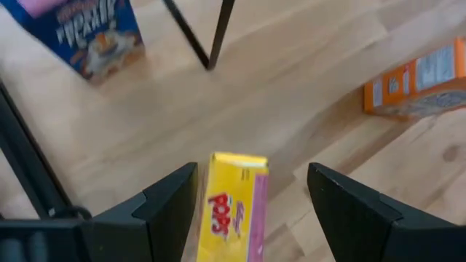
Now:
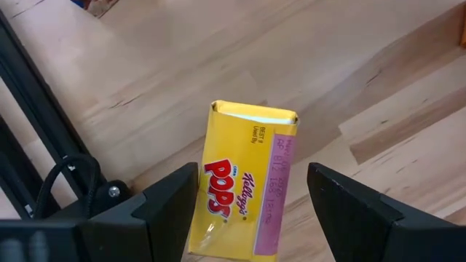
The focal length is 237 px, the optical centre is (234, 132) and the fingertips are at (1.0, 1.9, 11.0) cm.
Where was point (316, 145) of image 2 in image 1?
[278, 188]
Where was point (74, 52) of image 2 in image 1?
[69, 116]
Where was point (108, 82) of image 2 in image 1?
[98, 141]
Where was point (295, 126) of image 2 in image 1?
[268, 169]
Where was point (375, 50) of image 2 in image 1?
[311, 115]
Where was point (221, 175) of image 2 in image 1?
[221, 204]
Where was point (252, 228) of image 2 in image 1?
[244, 243]
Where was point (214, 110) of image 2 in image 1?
[213, 158]
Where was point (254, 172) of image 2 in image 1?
[243, 200]
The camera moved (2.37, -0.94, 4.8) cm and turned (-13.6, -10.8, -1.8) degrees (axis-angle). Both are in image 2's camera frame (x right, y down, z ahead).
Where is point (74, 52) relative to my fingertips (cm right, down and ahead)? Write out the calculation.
Same point in image 1: (69, 116)
Lens distortion: small
Without the rotation = (69, 116) rotated by (13.6, 10.8, 1.8) degrees = (124, 58)
Parallax in x = 124 - 74 = 50 px
Pixels from centre = 124 - 234 = -110 px
Depth = (focal length · move right - pixels from centre · move ahead) / parallax = (237 · 2.37 - (-110) · 4.8) / 50 = (561.69 - (-528)) / 50 = 1089.69 / 50 = 21.8 cm
Right of the camera ≈ -14.9 cm
Down from the camera ≈ -7.5 cm
Offset = (right, down, depth) - fingertips = (-14.9, -7.5, 21.8) - (1.0, 1.9, 11.0) = (-15.9, -9.4, 10.8) cm
Would the fingertips close on that exact spot? no
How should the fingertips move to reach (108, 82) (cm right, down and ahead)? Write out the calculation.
Same point in image 1: (98, 141)
Lens distortion: small
Without the rotation = (98, 141) rotated by (13.6, 10.8, 1.8) degrees = (151, 82)
Parallax in x = 151 - 108 = 43 px
Pixels from centre = 151 - 234 = -83 px
Depth = (focal length · move right - pixels from centre · move ahead) / parallax = (237 · 2.37 - (-83) · 4.8) / 43 = (561.69 - (-398.4)) / 43 = 960.09 / 43 = 22.3 cm
Right of the camera ≈ -12.0 cm
Down from the camera ≈ -4.8 cm
Offset = (right, down, depth) - fingertips = (-12.0, -4.8, 22.3) - (1.0, 1.9, 11.0) = (-13.0, -6.7, 11.3) cm
Would the fingertips close on that exact spot? no
